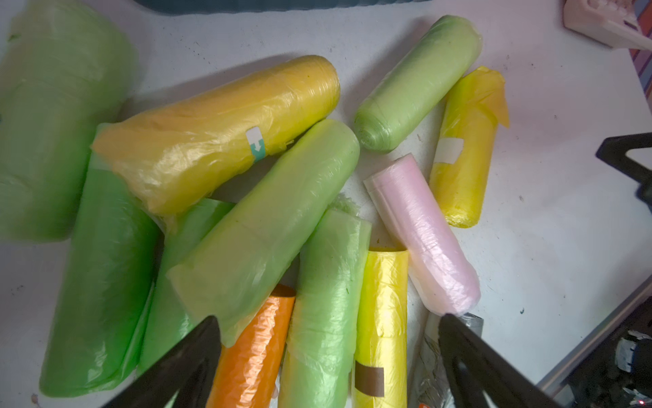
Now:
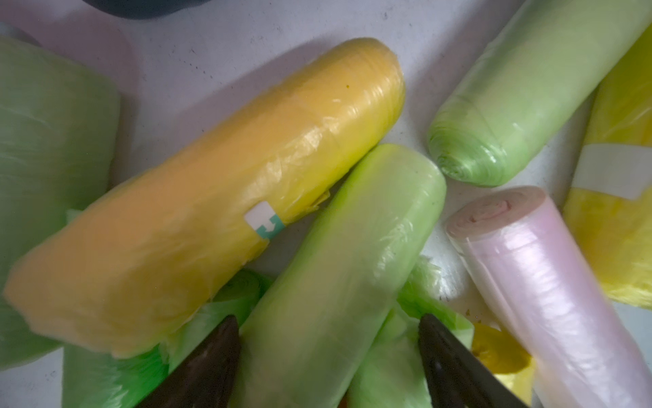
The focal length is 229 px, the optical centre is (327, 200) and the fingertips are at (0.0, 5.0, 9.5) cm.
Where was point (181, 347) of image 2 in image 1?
[181, 231]
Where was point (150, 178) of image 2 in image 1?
[181, 102]
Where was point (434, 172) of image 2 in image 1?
[354, 135]
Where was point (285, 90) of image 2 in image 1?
[272, 71]
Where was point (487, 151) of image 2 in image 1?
[383, 128]
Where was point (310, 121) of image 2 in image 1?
[287, 89]
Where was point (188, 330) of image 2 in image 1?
[189, 217]
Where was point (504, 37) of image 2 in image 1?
[393, 70]
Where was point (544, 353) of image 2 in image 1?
[412, 244]
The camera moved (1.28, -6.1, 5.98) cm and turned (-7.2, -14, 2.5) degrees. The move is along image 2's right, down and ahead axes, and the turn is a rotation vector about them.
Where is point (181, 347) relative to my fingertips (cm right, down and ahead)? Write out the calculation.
Match in image 1: (181, 231)
Lens distortion: small
Corrected for the turn = (181, 231) rotated by (7.2, 14, -2.5) degrees = (252, 205)
Shift in y = 205 − 347 = -142 px
Pixels from centre = 205 − 200 = 5 px
Depth = (focal length × move down − pixels from centre × move ahead) / shift = (229 × (-6.1) − 5 × 5.98) / (-142) = (-1396.9 − 29.9) / (-142) = -1426.8 / (-142) = 10.0 cm
Right of the camera ≈ -6.4 cm
Down from the camera ≈ 6.0 cm
From the fingertips = (right, down, depth) − fingertips = (-6.4, 6.0, 10.0) − (0.0, 5.0, 9.5) = (-6.4, 1.0, 0.5) cm
Would the fingertips close on that exact spot? no
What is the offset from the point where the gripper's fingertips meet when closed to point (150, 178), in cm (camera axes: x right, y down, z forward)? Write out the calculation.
Match in image 1: (181, 102)
Lens distortion: small
Corrected for the turn = (181, 102) rotated by (7.2, 14, -2.5) degrees = (240, 85)
Shift in y = 85 − 178 = -93 px
Pixels from centre = 85 − 200 = -115 px
Depth = (focal length × move down − pixels from centre × move ahead) / shift = (229 × (-6.1) − (-115) × 5.98) / (-93) = (-1396.9 − (-687.7)) / (-93) = -709.2 / (-93) = 7.6 cm
Right of the camera = (x − centre x) × depth / focal length = (150 − 327) × 7.6 / 229 = -5.9 cm
Down from the camera = (y − centre y) × depth / focal length = (178 − 200) × 7.6 / 229 = -0.7 cm
From the fingertips = (right, down, depth) − fingertips = (-5.9, -0.7, 7.6) − (0.0, 5.0, 9.5) = (-5.9, -5.7, -1.9) cm
Would the fingertips close on that exact spot? no
